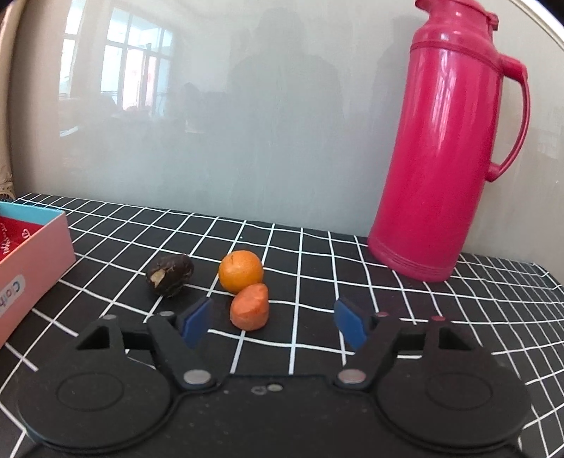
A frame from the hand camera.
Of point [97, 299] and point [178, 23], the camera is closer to point [97, 299].
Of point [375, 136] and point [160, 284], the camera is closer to point [160, 284].
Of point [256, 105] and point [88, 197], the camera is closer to point [256, 105].
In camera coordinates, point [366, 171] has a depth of 355 millimetres.
